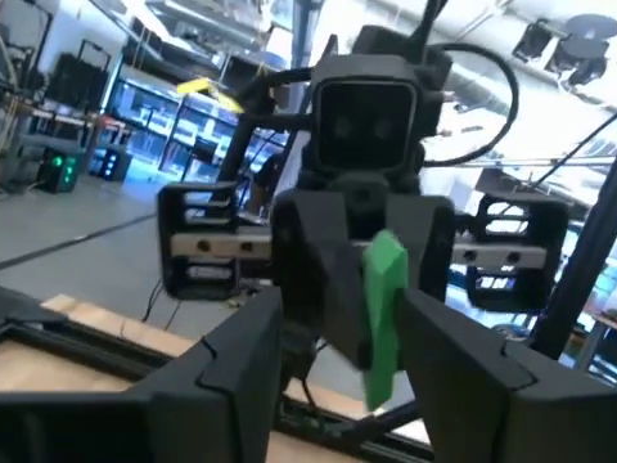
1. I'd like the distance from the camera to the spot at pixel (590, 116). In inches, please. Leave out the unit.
162.5
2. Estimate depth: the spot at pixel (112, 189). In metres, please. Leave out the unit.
5.398
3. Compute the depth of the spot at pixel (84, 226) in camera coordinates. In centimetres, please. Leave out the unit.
381.3
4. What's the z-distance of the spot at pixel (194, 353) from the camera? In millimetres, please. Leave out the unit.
69
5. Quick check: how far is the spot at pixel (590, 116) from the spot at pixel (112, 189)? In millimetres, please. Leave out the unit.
5545
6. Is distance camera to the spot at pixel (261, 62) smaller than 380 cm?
no
